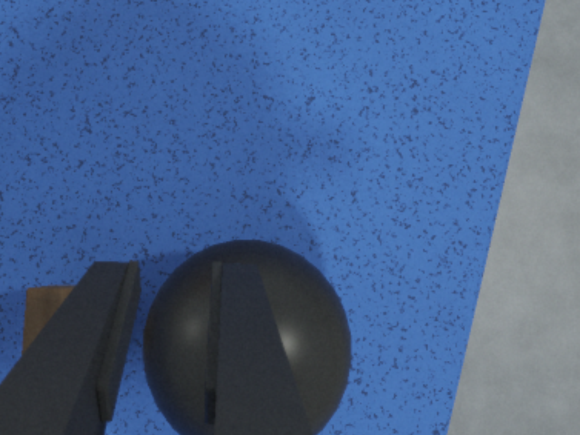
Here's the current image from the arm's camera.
How far is the ball at (297, 318) from the tool's pointing line, up or down, in the wrist camera image? Tell me briefly. Answer: Target offset 2.9 centimetres down.
Compute the x-y correction (end-effector frame, no approach) needed to point the gripper at the spot at (71, 49). Reply in plain English. Answer: Needs 4.9 centimetres left and 0.6 centimetres up to point at the spot at (71, 49).
Checking alignment with the ball at (297, 318): does the arm go left or right? Tell me briefly. Answer: right
Along the gripper's forward direction, how far do the fingertips have left to the ball at (297, 318)? Tell me briefly. Answer: 1.8 centimetres more.
Ignoring left-right and up-down, how far ahead of the fingers along the tool axis is the spot at (71, 49)? Tell me briefly. Answer: Approx. 11.5 centimetres.
